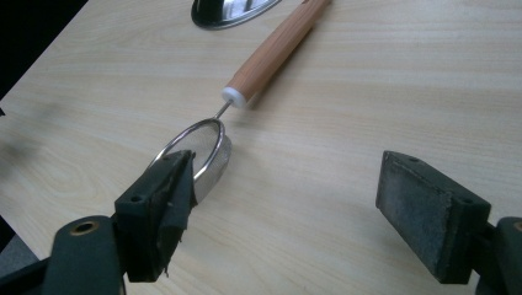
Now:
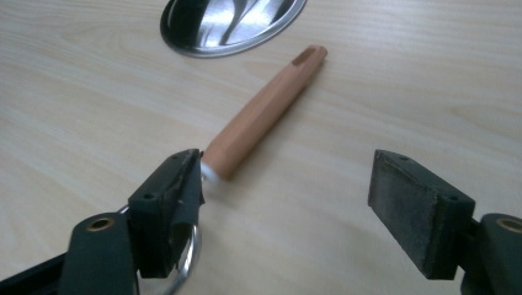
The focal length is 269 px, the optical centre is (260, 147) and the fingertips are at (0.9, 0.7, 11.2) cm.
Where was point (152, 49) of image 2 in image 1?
[186, 34]
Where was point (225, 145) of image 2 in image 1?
[247, 71]
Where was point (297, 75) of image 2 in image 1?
[307, 10]
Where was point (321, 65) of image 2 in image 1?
[330, 3]
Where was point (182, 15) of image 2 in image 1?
[207, 0]
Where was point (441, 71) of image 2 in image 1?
out of view
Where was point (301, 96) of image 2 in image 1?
[313, 32]
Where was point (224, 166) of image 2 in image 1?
[248, 88]
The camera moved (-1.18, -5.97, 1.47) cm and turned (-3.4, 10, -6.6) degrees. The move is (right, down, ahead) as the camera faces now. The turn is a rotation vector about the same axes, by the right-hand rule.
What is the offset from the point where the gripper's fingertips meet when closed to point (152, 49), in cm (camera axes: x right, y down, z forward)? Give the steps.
Match in image 1: (186, 34)
Lens distortion: small
Without the rotation = (186, 34) rotated by (3.4, -10, 6.6) degrees = (146, -5)
Disparity in y = -5 - 49 = -54 px
Pixels from centre = -5 - 147 = -152 px
Depth = (focal length · move down - pixels from centre · move ahead) / disparity = (269 · (-5.97) - (-152) · 1.47) / (-54) = (-1605.93 - (-223.44)) / (-54) = -1382.49 / (-54) = 25.6 cm
Right of the camera ≈ -10.5 cm
Down from the camera ≈ -9.4 cm
From the fingertips = (right, down, depth) - fingertips = (-10.5, -9.4, 25.6) - (0.9, 0.7, 11.2) = (-11.4, -10.1, 14.4) cm
Would the fingertips close on that exact spot? no
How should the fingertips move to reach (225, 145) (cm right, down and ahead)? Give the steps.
Match in image 1: (247, 71)
Lens distortion: small
Without the rotation = (247, 71) rotated by (3.4, -10, 6.6) degrees = (209, 48)
Disparity in y = 48 - 145 = -97 px
Pixels from centre = 48 - 147 = -99 px
Depth = (focal length · move down - pixels from centre · move ahead) / disparity = (269 · (-5.97) - (-99) · 1.47) / (-97) = (-1605.93 - (-145.53)) / (-97) = -1460.4 / (-97) = 15.1 cm
Right of the camera = (x - centre x) · depth / focal length = (225 - 260) · 15.1 / 269 = -2.0 cm
Down from the camera = (y - centre y) · depth / focal length = (145 - 147) · 15.1 / 269 = -0.1 cm
From the fingertips = (right, down, depth) - fingertips = (-2.0, -0.1, 15.1) - (0.9, 0.7, 11.2) = (-2.9, -0.8, 3.9) cm
Would the fingertips close on that exact spot? no
